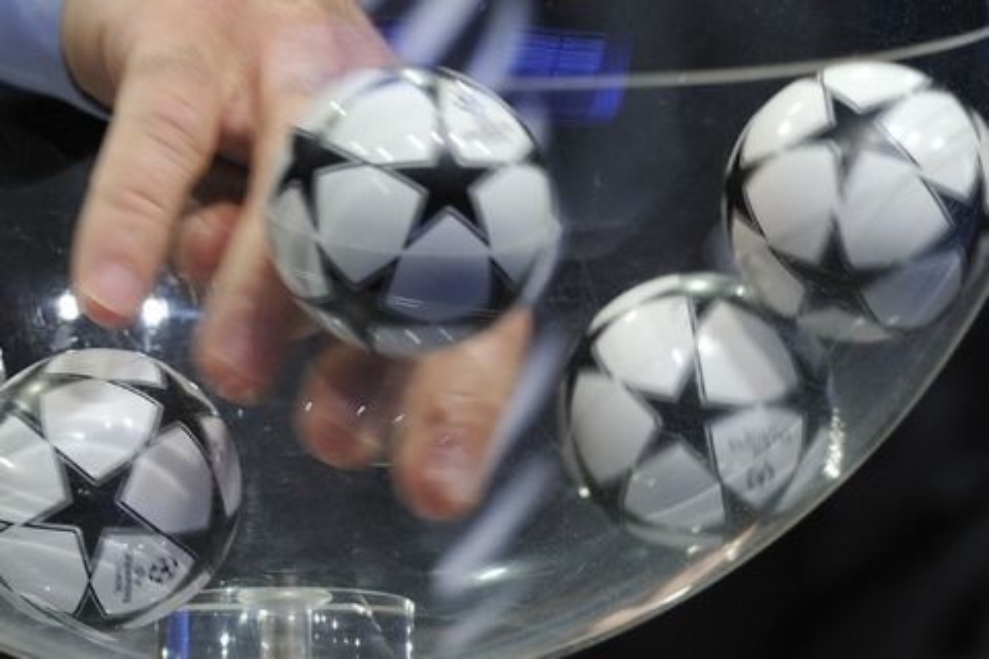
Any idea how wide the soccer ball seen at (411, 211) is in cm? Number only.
7.5
